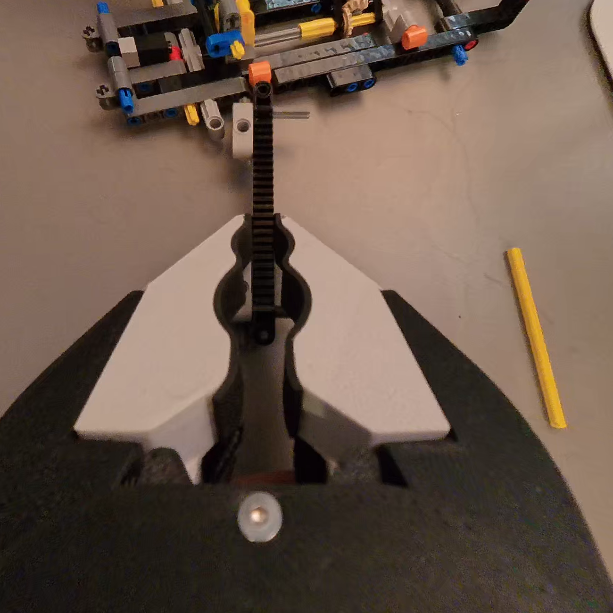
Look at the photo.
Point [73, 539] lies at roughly 4.9cm from the camera.
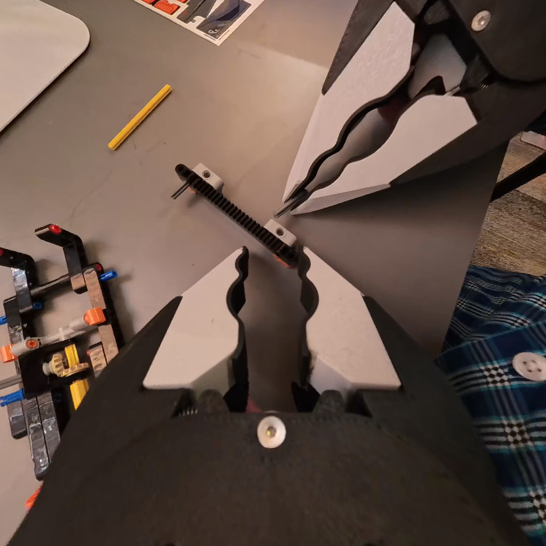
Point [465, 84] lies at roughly 10.1cm from the camera.
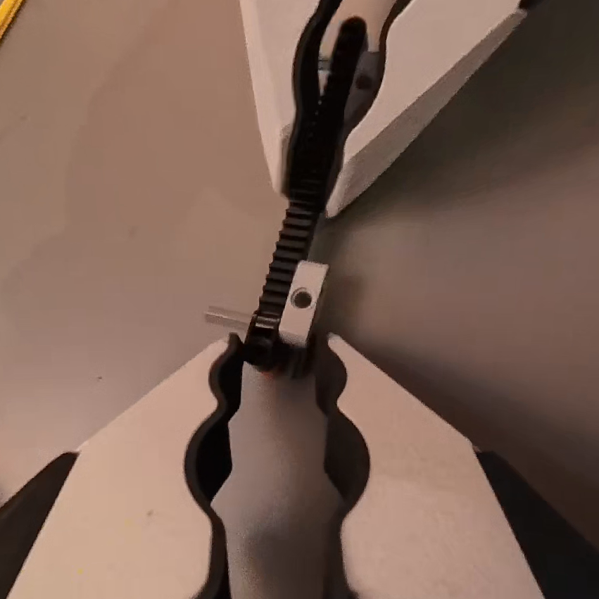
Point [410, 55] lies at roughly 13.3cm from the camera.
